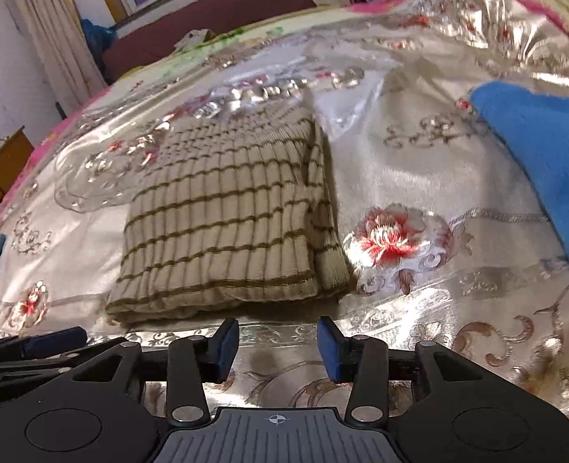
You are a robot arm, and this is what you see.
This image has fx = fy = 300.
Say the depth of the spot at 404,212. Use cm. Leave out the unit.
21.6
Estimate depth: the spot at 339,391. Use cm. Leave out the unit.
14.7
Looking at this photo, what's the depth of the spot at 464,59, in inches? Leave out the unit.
16.0
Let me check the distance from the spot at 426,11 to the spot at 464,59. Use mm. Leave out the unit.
362
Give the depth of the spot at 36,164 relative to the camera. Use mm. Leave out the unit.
767
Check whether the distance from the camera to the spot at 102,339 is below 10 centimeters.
no
